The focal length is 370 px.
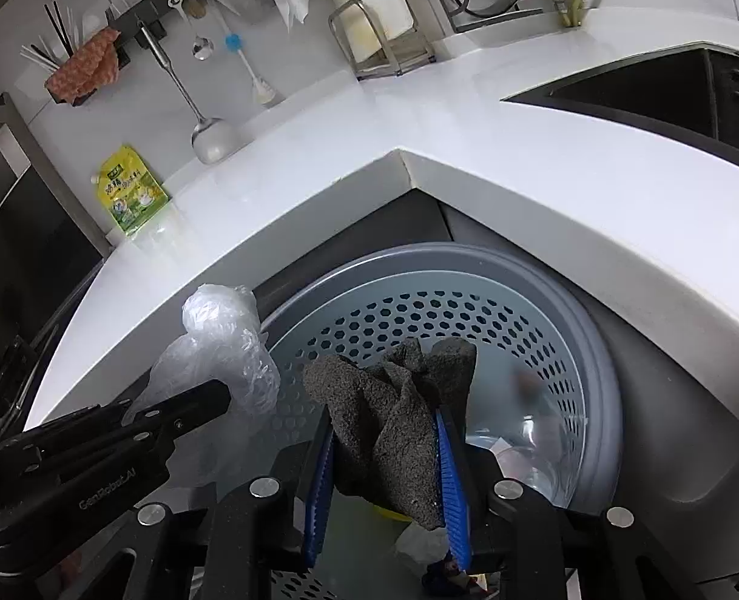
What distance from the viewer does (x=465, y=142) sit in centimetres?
21.8

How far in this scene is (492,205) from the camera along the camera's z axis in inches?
7.28

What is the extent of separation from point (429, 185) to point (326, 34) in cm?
67.3

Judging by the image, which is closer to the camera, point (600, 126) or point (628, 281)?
point (628, 281)

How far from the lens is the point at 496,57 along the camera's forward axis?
42.1cm

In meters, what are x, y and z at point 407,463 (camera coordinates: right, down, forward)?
(0.011, 0.049, 0.104)

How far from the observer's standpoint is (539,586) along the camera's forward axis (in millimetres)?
43

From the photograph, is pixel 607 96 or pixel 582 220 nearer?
pixel 582 220

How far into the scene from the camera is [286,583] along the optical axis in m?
0.180

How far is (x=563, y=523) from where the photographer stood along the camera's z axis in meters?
0.062

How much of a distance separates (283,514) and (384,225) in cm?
25.5

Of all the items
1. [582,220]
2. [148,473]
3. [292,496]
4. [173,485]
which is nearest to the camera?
[292,496]

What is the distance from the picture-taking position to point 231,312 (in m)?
0.195

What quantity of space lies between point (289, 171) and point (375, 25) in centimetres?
37.6

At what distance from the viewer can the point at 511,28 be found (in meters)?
0.505

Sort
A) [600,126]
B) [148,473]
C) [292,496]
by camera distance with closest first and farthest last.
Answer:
[292,496]
[148,473]
[600,126]

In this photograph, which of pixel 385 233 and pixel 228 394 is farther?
pixel 385 233

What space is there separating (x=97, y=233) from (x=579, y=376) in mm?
909

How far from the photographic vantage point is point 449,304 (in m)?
0.284

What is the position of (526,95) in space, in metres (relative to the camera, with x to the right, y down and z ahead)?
(0.124, -0.169, 0.251)

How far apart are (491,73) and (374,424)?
0.407 meters

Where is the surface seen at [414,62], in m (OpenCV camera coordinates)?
(0.074, -0.420, 0.557)

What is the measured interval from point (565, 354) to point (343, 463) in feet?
0.463
